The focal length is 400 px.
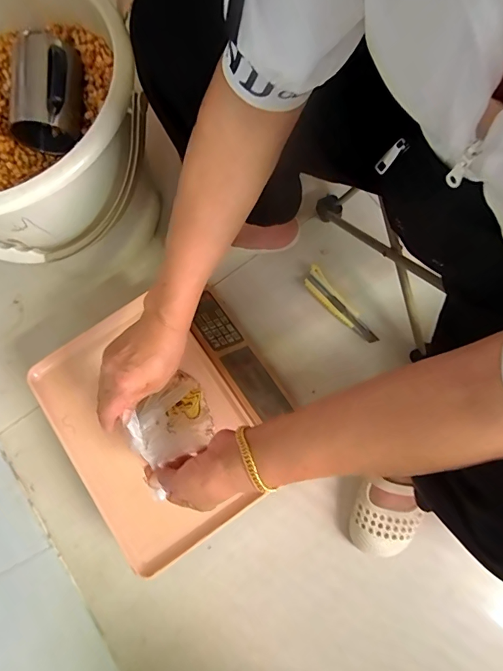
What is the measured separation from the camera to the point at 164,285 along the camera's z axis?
393 millimetres

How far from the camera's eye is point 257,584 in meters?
0.623

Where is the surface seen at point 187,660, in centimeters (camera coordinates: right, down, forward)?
(-9.5, 48.6, 60.2)

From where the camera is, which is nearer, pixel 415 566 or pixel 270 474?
pixel 270 474

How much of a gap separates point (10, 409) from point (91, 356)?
0.233 m

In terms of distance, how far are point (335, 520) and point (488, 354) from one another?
0.454 meters

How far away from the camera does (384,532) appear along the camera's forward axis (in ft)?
1.945

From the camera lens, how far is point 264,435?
13.91 inches

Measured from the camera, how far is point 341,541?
633 mm

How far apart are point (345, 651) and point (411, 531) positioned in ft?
0.697

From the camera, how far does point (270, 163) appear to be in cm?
35.5

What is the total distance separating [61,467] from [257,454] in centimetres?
46.5

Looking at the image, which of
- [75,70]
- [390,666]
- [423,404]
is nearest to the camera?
[423,404]

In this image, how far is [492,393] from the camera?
26.4 cm

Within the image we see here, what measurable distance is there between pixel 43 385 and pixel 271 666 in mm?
534

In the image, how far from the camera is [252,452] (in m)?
0.354

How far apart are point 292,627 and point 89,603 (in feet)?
1.036

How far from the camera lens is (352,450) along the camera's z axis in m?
0.292

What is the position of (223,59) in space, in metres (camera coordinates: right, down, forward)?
(-0.021, -0.207, 0.303)

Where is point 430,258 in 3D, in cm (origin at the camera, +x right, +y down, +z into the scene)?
(20.3, -8.7, 45.6)

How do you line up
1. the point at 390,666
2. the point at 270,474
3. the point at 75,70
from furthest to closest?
the point at 390,666
the point at 75,70
the point at 270,474

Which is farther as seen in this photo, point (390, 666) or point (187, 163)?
point (390, 666)
